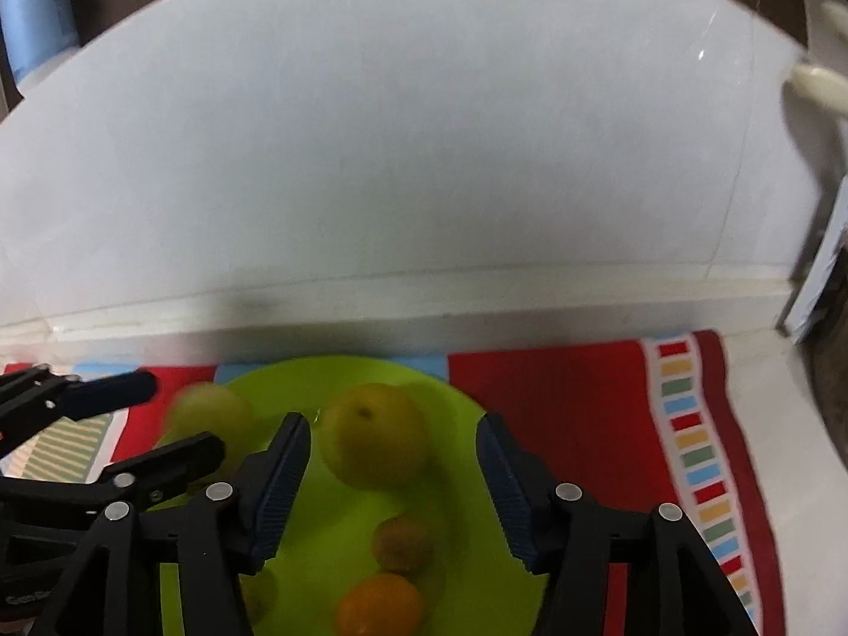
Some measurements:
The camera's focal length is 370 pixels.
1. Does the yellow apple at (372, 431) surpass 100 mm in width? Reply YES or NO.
NO
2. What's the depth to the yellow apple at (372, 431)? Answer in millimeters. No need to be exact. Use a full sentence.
The distance between the lens and the yellow apple at (372, 431) is 156 mm.
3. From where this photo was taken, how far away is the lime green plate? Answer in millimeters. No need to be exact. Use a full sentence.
In camera coordinates, the lime green plate has a depth of 117 mm.
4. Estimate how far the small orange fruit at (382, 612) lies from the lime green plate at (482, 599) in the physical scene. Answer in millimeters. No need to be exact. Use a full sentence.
The distance from the lime green plate at (482, 599) to the small orange fruit at (382, 612) is 43 mm.
